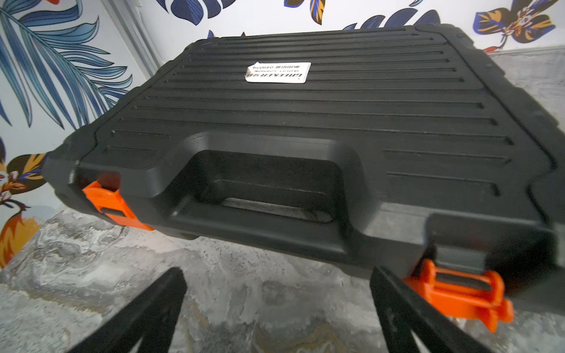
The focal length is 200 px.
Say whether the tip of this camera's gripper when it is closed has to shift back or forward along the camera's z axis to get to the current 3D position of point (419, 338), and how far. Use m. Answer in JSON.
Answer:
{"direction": "back", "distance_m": 0.029}

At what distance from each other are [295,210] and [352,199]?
8.3 centimetres

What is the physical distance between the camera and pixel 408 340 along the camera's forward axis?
77 millimetres

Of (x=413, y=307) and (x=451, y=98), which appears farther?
(x=451, y=98)

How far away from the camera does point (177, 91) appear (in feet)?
0.65

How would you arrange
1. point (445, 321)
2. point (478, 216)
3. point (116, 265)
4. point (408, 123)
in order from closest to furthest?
point (445, 321) → point (478, 216) → point (408, 123) → point (116, 265)

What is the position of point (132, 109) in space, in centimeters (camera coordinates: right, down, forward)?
(-13.7, -5.1, 18.7)

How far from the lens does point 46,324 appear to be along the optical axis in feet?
0.48

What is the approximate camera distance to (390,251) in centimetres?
9.5

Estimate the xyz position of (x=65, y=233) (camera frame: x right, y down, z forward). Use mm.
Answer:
(-216, 63, 201)

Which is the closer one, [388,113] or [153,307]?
[153,307]

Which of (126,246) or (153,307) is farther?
(126,246)

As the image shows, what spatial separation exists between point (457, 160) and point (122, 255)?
25.5 cm

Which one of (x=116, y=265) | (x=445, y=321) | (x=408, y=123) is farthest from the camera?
(x=116, y=265)

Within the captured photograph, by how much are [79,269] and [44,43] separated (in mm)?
273

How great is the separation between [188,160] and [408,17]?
17.34 inches

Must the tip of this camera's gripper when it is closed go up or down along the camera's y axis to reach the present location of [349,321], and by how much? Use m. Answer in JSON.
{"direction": "down", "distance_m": 0.043}

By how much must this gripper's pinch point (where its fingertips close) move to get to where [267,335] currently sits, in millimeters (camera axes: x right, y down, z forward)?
(-7, 52, 32)

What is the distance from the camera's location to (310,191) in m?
0.15

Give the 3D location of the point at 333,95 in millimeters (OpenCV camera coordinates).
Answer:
(45, -54, 159)

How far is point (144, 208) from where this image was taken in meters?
0.13

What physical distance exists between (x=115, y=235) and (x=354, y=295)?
0.22 meters

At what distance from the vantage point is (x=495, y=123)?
115 millimetres

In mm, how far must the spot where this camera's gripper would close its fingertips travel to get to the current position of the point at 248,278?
67

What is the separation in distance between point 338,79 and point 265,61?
0.296 ft

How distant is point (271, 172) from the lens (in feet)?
0.48

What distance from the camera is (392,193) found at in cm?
9.6
